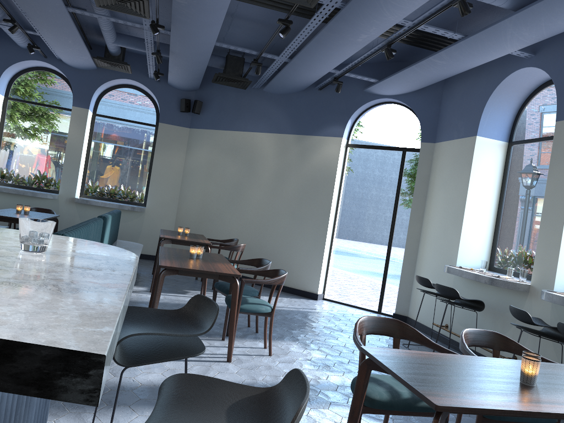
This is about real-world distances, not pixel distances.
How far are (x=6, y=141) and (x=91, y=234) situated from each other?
19.5 feet

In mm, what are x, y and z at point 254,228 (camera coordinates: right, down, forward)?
(-484, 298, 8676)

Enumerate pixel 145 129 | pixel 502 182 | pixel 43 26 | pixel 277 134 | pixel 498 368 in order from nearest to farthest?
pixel 498 368
pixel 502 182
pixel 43 26
pixel 277 134
pixel 145 129

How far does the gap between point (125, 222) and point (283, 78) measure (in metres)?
4.20

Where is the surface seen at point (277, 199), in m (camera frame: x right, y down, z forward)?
(-0.08, -0.21, 8.49)

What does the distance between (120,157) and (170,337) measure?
8.53 metres

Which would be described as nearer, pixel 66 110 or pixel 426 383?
pixel 426 383

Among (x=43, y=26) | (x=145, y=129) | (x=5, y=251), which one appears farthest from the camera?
(x=145, y=129)

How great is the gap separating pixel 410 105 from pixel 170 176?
477cm

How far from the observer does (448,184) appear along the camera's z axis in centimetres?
667

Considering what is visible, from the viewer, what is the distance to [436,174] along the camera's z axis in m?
7.01

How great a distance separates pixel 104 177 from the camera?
385 inches

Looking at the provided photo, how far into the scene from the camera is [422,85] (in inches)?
270

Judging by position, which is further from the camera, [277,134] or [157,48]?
[277,134]

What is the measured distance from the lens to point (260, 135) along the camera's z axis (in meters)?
8.78

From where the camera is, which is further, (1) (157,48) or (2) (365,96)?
(2) (365,96)

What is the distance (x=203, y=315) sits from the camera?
6.61ft

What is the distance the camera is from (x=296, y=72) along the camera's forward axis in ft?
23.6

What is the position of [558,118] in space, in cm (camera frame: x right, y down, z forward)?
(280, -94, 495)

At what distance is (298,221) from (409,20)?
3990 millimetres

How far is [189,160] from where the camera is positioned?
9.58 m

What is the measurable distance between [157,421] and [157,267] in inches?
175

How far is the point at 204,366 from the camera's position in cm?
399
